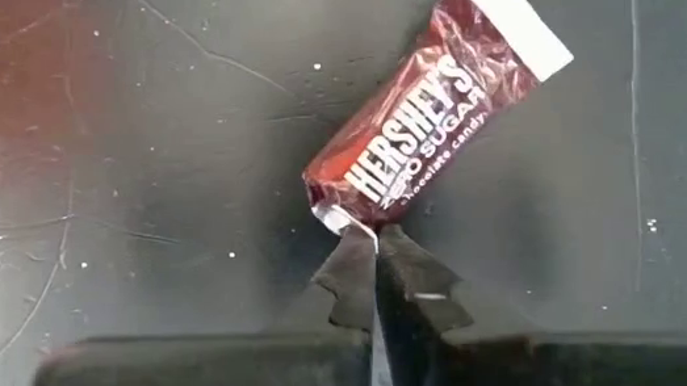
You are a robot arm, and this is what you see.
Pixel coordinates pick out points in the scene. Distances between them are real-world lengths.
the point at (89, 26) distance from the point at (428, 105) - 8 cm
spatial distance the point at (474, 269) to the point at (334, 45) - 6 cm
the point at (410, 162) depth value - 10 cm
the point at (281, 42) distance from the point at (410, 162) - 4 cm
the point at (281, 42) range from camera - 9 cm
